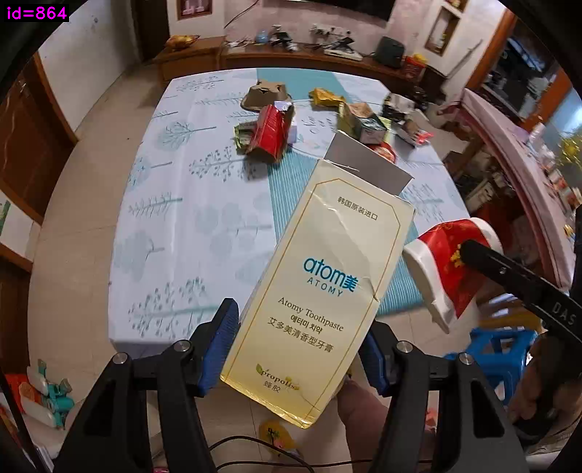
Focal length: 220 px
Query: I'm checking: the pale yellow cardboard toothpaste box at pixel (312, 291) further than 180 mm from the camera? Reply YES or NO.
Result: NO
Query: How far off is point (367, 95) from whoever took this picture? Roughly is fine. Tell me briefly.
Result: Somewhere near 481 mm.
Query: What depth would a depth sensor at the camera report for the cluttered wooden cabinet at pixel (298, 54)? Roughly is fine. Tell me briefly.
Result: 1207 mm or so.
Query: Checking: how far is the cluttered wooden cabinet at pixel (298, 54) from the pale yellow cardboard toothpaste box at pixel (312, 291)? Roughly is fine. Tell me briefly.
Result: They're about 1823 mm apart.
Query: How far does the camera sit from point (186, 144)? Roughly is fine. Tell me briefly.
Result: Point (186, 144) sits about 334 mm away.
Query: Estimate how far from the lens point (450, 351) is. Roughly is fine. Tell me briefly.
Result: It's 866 mm away.
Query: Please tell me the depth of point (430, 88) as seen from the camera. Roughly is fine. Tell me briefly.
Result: It's 1421 mm away.
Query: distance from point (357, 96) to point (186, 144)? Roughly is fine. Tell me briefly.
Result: The distance is about 432 mm.
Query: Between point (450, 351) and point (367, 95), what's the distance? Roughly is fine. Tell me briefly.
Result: About 1219 mm, straight-line.
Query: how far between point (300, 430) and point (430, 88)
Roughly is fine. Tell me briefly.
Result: Roughly 2705 mm in a straight line.
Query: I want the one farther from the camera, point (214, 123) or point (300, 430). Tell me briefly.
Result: Point (300, 430) is the farther one.
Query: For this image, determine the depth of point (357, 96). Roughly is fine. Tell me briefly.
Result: Depth: 466 mm.
